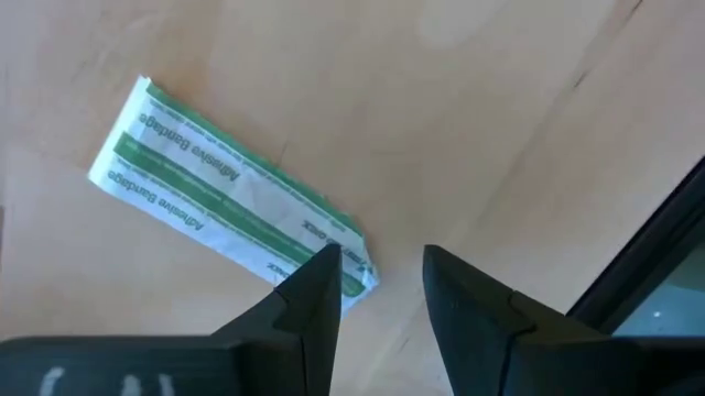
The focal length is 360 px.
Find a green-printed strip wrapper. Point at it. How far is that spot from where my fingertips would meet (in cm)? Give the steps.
Where the fingertips would meet: at (388, 263), depth ≈ 11.0 cm
Green-printed strip wrapper: at (172, 165), depth ≈ 10.5 cm
Ahead = object depth − fingertip depth = 10.5 − 11.0 = -0.5 cm
Right of the fingertips ≈ -6.4 cm
Down from the fingertips ≈ -3.0 cm
Distance = √(ahead² + right² + down²) = √((-0.5)² + (-6.4)² + (-3.0)²) = 7.1 cm
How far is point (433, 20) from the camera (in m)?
0.091
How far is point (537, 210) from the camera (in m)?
0.115
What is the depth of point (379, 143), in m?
0.104
